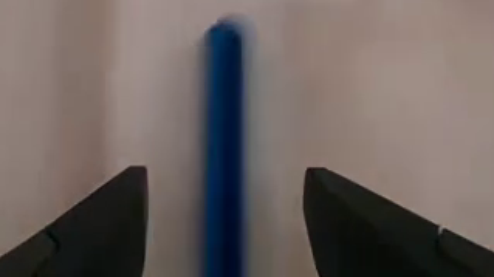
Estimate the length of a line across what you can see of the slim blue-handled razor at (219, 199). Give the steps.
Real size ~ 1.0 cm
Opposite edges: (205, 199), (245, 199)
Size in pixels = 245 - 205 = 40 px
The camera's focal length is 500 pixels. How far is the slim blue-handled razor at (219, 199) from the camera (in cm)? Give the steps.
Depth = focal length * real size / size in pixels = 500 * 1.0 / 40 = 12.5 cm
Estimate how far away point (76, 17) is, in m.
0.13
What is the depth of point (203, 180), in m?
0.12
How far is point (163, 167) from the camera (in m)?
0.12
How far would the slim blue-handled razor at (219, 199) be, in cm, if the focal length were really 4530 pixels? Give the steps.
Depth = focal length * real size / size in pixels = 4530 * 1.0 / 40 = 113.2 cm
